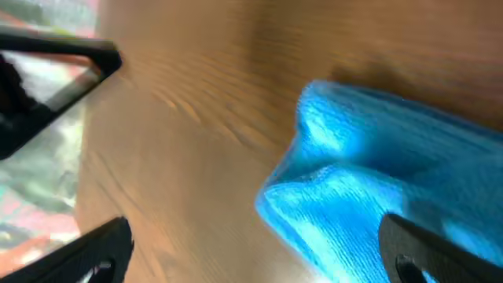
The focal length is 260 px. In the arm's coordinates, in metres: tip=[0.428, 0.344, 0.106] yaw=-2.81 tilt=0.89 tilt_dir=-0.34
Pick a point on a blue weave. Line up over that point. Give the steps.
Blue weave: pixel (385, 156)
Where the gripper would land: (333, 208)
Error right in the picture ~ 0.026 m
Error up in the picture ~ 0.029 m
Picture right, in the arm's axes = (cos(yaw), sin(yaw)) = (cos(-2.81), sin(-2.81)) = (-0.946, -0.326)
Picture up, in the arm's axes = (-sin(yaw), cos(yaw)) = (0.326, -0.946)
Move = error right * picture right + error up * picture up = 0.026 * (-0.946, -0.326) + 0.029 * (0.326, -0.946) = (-0.015, -0.036) m
New position = tip + move = (0.428, 0.344) + (-0.015, -0.036) = (0.413, 0.308) m
Distance to move = sqrt((-0.015)**2 + (-0.036)**2) = 0.039 m
Lined up to begin with (within 0.02 m)? 0.039 >= 0.02, so no
